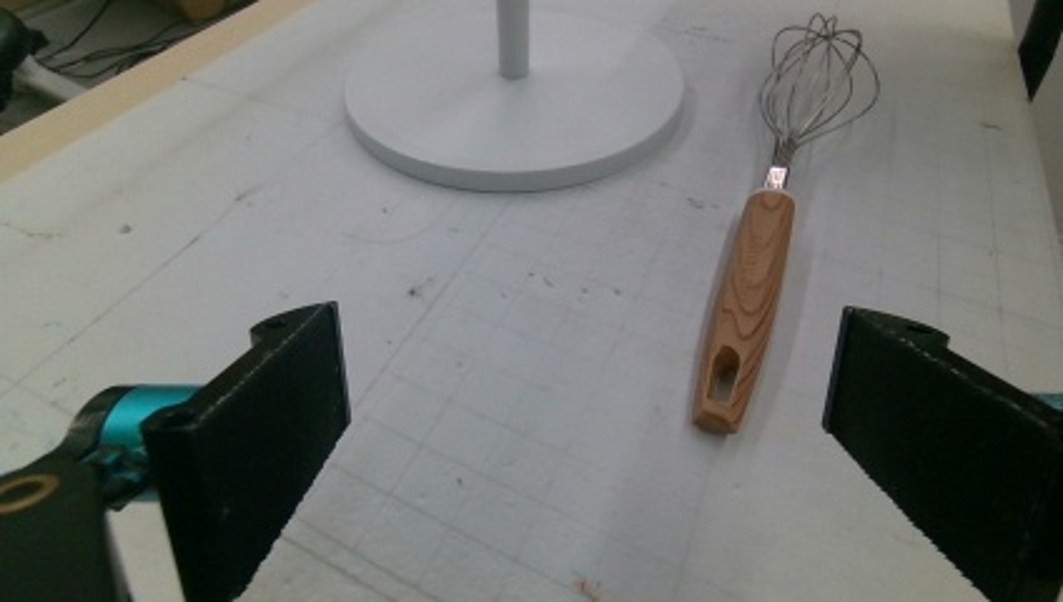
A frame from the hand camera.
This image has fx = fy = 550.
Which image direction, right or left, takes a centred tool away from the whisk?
left
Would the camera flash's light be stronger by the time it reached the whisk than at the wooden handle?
no
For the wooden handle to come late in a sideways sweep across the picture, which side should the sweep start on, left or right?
left
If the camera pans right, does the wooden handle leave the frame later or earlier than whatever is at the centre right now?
later
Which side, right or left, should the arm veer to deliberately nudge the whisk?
right
